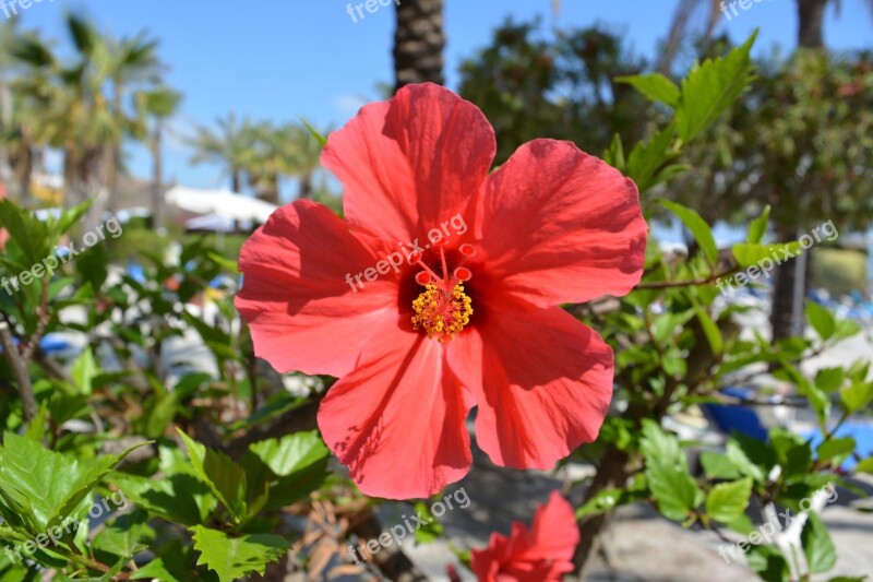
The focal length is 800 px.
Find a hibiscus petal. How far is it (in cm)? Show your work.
Location: (399, 418)
Opposite edges: (386, 329), (410, 497)
Size in the image = sqrt((410 - 386)^2 + (497 - 329)^2) = 170 px
Actual size: about 5.1 cm
Depth = focal length * actual size / size in the image = 800 * 5.1 / 170 = 24.0 cm
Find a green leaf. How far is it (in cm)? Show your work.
Location: (713, 90)
Opposite edges: (679, 134), (756, 32)
Size in the image = sqrt((756 - 679)^2 + (134 - 32)^2) = 128 px
Actual size: about 4.3 cm
Depth = focal length * actual size / size in the image = 800 * 4.3 / 128 = 26.9 cm
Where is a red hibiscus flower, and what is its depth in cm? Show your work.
Location: (445, 293)
Opposite edges: (354, 476), (530, 142)
Size in the image = sqrt((530 - 354)^2 + (476 - 142)^2) = 378 px
Actual size: about 11.3 cm
Depth = focal length * actual size / size in the image = 800 * 11.3 / 378 = 23.9 cm
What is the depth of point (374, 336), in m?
0.25
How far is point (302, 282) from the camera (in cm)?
24.1
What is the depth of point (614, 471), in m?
0.36
